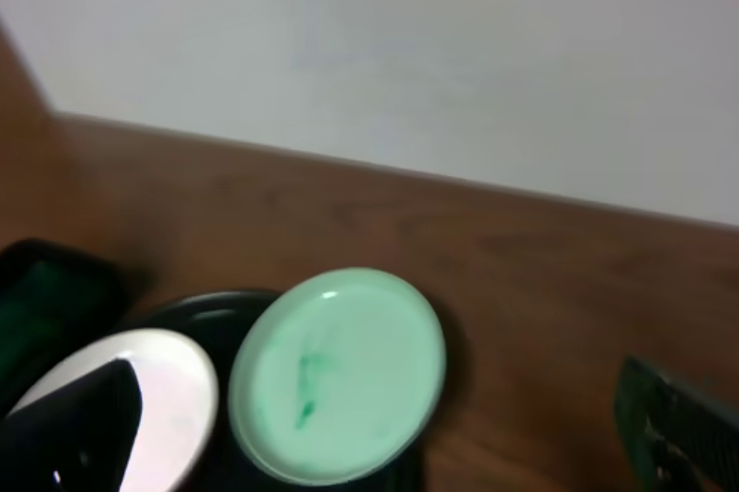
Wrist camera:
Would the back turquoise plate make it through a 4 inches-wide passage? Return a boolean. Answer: False
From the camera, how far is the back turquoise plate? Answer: Somewhere near 16.2 inches.
